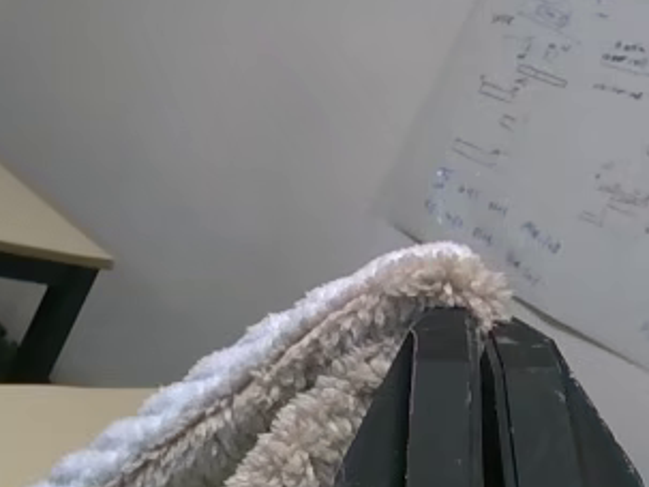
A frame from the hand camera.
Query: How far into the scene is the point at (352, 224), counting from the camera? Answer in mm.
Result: approximately 1475 millimetres
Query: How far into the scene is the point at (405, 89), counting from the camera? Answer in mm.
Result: approximately 1452 millimetres
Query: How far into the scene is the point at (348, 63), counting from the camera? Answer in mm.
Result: approximately 1536 millimetres
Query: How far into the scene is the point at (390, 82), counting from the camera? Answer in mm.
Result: approximately 1474 millimetres
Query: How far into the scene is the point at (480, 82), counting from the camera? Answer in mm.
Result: approximately 1363 millimetres
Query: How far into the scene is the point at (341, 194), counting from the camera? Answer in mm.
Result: approximately 1501 millimetres
